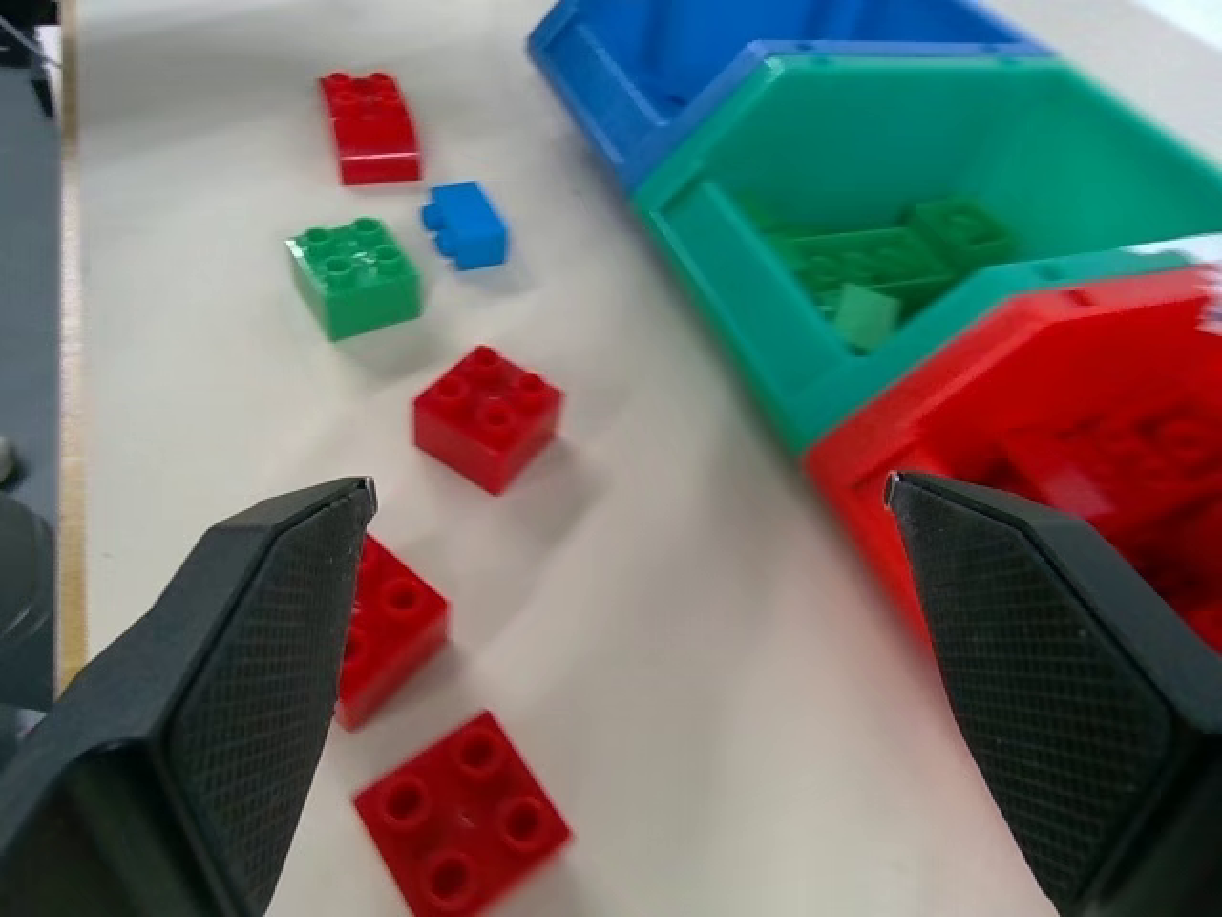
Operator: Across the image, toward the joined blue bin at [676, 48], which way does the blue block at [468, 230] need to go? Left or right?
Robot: right
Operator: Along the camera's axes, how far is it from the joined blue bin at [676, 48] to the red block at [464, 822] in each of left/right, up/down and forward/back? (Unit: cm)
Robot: left 5.9cm, then down 24.7cm, then back 18.7cm
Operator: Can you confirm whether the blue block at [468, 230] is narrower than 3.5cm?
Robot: yes
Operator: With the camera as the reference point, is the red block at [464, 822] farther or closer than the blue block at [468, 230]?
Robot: closer
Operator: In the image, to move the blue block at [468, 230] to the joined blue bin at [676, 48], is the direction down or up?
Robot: up
